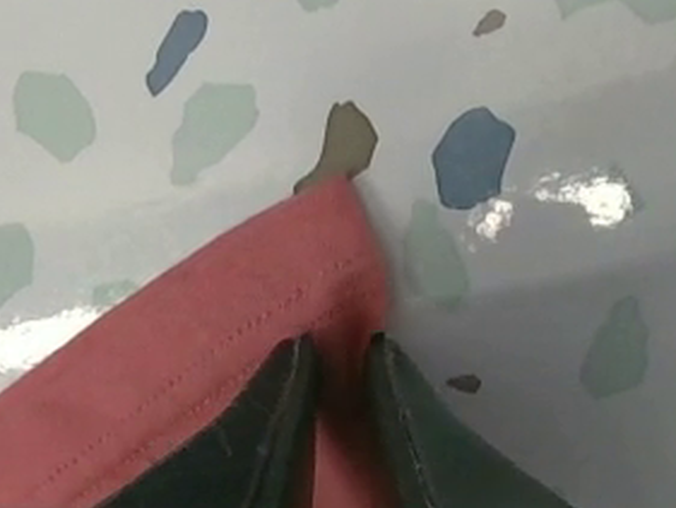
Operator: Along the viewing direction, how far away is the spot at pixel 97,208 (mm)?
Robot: roughly 167mm
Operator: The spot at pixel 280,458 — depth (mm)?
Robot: roughly 97mm
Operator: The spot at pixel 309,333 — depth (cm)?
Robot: roughly 15.3cm
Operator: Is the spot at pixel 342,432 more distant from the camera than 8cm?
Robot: yes
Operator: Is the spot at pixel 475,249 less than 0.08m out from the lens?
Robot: no
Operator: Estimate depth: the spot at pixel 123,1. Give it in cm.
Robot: roughly 16.2cm
